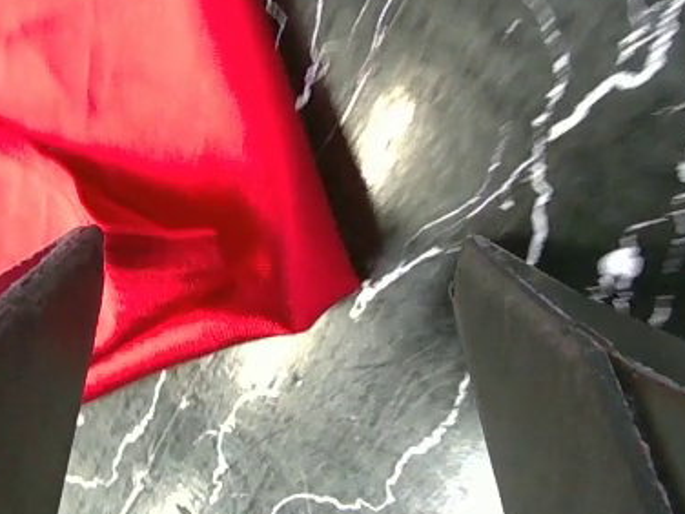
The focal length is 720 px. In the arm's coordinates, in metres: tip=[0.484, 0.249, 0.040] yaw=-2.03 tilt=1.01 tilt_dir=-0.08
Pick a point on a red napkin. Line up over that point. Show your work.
Red napkin: at (6, 48)
Where the gripper would land: (298, 243)
Gap right in the picture ≈ -0.109 m
Gap up in the picture ≈ 0.056 m
Picture right, in the arm's axes = (cos(yaw), sin(yaw)) = (cos(-2.03), sin(-2.03)) = (-0.443, -0.896)
Picture up, in the arm's axes = (-sin(yaw), cos(yaw)) = (0.896, -0.443)
Move = gap right × picture right + gap up × picture up = -0.109 × (-0.443, -0.896) + 0.056 × (0.896, -0.443) = (0.098, 0.073) m
Goal = tip + move = (0.484, 0.249) + (0.098, 0.073) = (0.582, 0.322) m
Distance to move = √(0.098² + 0.073²) = 0.122 m
Lined up before moving (within 0.02 m)? 0.122 ≥ 0.02, so no
